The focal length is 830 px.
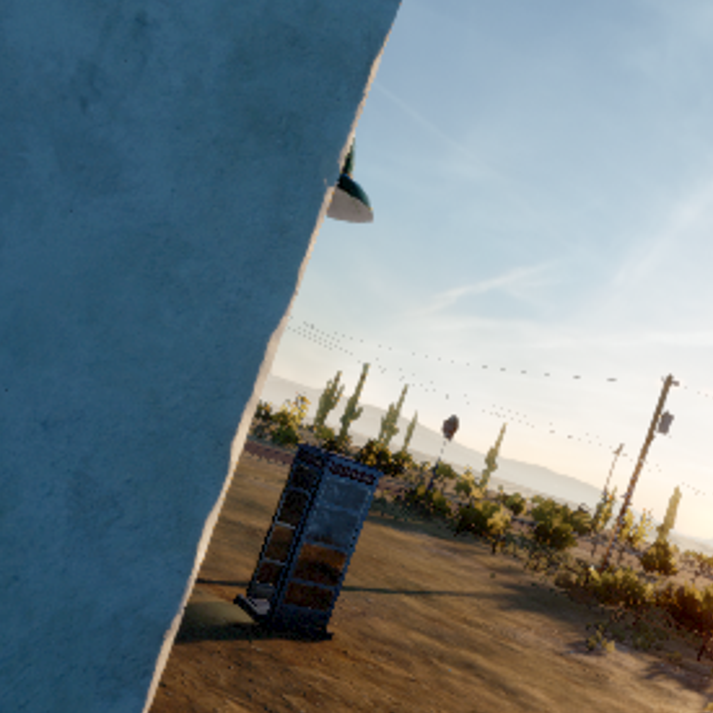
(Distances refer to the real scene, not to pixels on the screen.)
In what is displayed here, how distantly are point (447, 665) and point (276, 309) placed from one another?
12770 mm

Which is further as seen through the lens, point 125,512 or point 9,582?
point 125,512

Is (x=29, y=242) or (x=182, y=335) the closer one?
(x=29, y=242)

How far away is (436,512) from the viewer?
1506 inches

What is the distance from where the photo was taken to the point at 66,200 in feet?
5.33

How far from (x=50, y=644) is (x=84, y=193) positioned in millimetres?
905

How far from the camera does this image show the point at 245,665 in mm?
9927

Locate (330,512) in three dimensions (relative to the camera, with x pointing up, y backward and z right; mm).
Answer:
(-2382, -12231, -375)

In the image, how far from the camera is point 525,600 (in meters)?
23.2

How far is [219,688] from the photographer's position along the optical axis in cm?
891

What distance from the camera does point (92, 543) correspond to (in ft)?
5.58

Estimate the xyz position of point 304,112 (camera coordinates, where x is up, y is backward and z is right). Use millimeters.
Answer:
(514, -1858, -109)

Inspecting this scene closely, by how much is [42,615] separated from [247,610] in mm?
11213

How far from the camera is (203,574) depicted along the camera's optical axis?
1403 cm

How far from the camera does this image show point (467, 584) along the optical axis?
22519 mm

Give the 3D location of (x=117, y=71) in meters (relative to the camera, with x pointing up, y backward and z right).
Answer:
(0.53, -1.65, -0.45)

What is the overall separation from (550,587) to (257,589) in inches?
705

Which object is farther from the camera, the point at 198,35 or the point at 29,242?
the point at 198,35

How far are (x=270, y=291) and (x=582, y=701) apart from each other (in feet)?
46.7

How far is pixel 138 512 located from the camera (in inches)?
68.7

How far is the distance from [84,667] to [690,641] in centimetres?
2526
